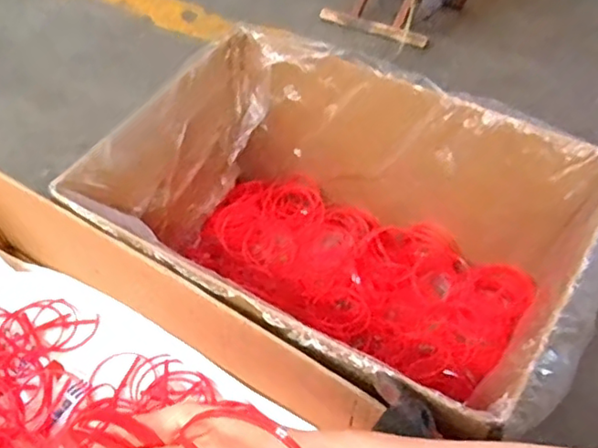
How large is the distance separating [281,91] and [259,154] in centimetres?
12.9

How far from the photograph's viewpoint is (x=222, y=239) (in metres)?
0.994

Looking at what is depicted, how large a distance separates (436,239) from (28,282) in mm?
618

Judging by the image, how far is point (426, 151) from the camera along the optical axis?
925mm

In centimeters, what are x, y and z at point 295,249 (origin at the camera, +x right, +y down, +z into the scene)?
(-0.8, 4.5, 103.2)

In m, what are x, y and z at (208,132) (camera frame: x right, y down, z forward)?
(-0.141, -0.138, 0.951)

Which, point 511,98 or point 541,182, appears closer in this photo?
point 541,182

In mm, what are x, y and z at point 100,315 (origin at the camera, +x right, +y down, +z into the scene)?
(-266, 123, 792)

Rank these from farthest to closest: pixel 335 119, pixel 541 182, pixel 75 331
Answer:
pixel 335 119 → pixel 541 182 → pixel 75 331

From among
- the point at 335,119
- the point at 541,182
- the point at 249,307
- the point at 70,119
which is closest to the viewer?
the point at 249,307

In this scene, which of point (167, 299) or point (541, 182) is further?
point (541, 182)

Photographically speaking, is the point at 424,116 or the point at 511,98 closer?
the point at 424,116

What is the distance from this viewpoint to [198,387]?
73.3 centimetres

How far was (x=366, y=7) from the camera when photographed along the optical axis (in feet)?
5.230

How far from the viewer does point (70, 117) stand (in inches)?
51.77

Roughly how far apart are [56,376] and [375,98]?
58.8 cm

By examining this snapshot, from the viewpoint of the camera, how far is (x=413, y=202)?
0.989 metres

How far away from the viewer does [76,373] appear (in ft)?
2.441

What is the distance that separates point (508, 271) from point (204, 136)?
51.4cm

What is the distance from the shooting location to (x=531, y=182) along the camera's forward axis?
2.851ft

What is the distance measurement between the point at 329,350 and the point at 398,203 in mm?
449

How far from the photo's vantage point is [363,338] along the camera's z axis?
895 millimetres

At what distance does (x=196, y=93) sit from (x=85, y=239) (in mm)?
308
